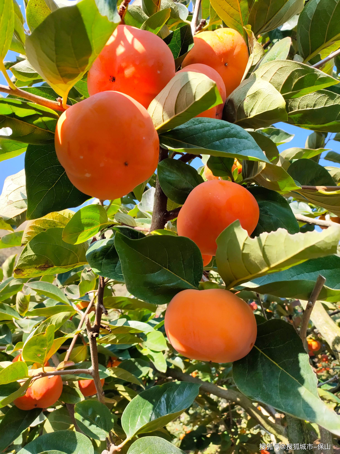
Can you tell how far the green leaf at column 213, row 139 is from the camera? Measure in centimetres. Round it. 35 cm
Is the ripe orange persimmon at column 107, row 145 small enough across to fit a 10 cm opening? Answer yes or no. Yes
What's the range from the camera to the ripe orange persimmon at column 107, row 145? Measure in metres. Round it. 0.31 m
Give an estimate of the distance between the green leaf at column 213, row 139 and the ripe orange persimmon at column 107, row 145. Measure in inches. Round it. 3 in
